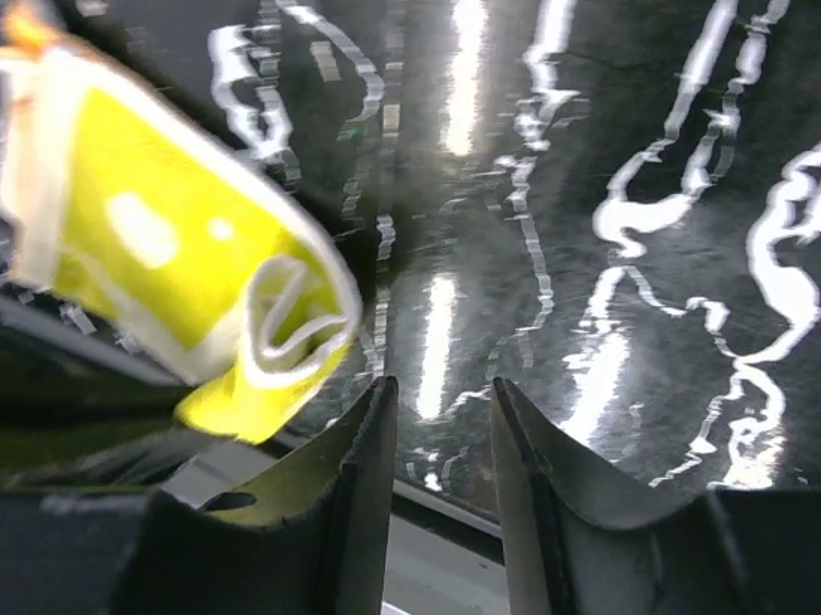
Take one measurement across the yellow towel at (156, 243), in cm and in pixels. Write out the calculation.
Actual span ≈ 16.5 cm
Endpoints: (6, 119), (323, 381)
Span in the image = √((323 - 6)² + (381 - 119)²) = 411 px
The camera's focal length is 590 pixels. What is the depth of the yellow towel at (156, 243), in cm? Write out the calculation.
Depth = focal length · actual span / span in the image = 590 · 16.5 / 411 = 23.7 cm
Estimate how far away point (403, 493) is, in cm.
31.6
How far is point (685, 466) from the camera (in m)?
0.213
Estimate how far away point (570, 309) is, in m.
0.190
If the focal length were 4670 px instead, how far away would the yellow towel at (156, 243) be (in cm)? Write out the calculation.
Depth = focal length · actual span / span in the image = 4670 · 16.5 / 411 = 187.5 cm
